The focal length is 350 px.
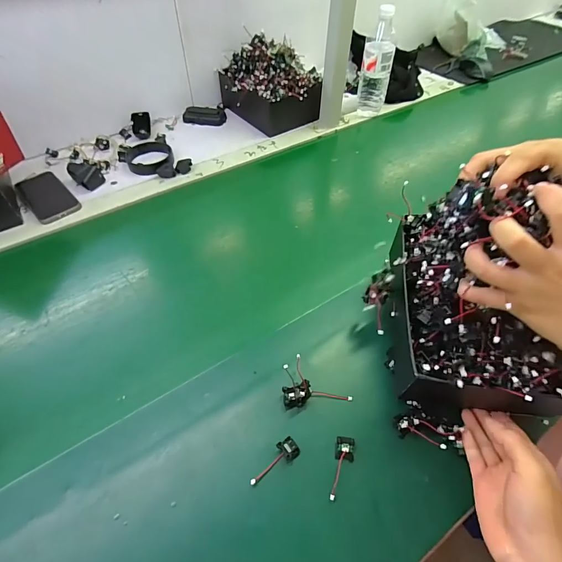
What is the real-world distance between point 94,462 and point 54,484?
4.1cm

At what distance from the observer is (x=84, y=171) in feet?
2.281

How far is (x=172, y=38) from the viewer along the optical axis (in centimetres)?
80.0

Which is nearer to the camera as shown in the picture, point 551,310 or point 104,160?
point 551,310

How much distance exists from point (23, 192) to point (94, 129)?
21.1cm

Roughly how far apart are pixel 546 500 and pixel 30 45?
98.9cm

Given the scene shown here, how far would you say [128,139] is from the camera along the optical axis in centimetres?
82.2

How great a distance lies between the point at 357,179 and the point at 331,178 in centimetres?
13.6

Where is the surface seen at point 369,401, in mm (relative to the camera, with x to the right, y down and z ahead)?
(112, 152, 441)

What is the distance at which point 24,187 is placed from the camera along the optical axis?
77.1 centimetres

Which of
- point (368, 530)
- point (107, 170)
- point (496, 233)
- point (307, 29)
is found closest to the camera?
point (496, 233)

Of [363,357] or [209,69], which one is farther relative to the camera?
[209,69]

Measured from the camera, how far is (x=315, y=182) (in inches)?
39.02

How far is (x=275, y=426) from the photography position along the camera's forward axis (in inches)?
16.94

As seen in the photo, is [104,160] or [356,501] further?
[104,160]

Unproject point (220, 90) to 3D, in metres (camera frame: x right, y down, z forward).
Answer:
(-0.160, -0.501, 0.922)

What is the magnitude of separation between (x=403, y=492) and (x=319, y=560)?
11.4cm

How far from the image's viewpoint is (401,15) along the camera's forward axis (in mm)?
1204

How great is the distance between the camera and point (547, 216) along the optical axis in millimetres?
283

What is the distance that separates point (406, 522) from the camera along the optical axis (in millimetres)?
372

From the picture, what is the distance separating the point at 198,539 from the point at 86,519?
12.1 centimetres

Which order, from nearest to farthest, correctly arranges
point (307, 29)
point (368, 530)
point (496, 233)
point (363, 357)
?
point (496, 233) → point (368, 530) → point (363, 357) → point (307, 29)

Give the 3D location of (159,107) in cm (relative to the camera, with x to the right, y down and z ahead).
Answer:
(-30.4, -43.4, 87.5)
